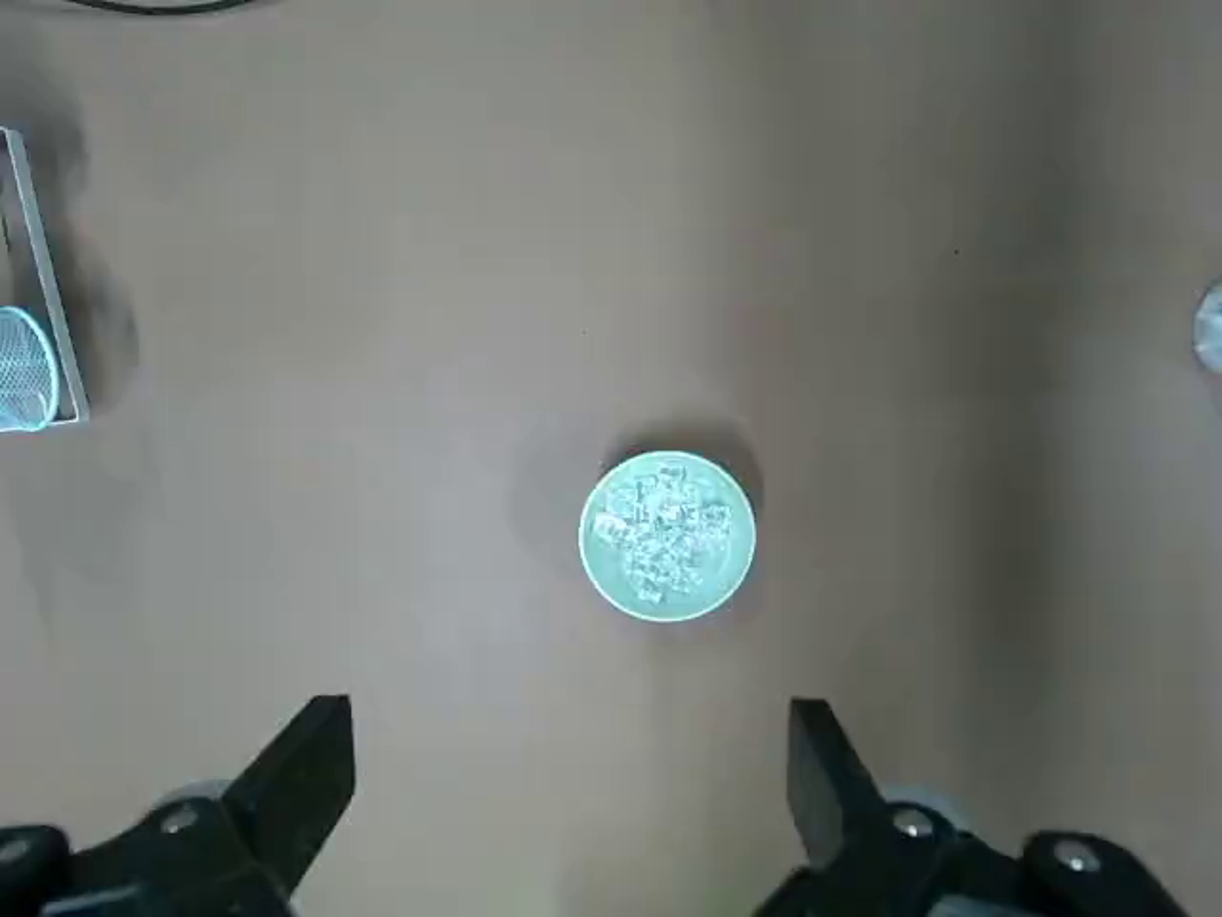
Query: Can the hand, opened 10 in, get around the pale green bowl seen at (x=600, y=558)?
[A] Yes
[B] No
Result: [A] Yes
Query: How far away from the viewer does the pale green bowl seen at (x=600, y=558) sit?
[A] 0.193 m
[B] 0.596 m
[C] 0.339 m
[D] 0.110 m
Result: [B] 0.596 m
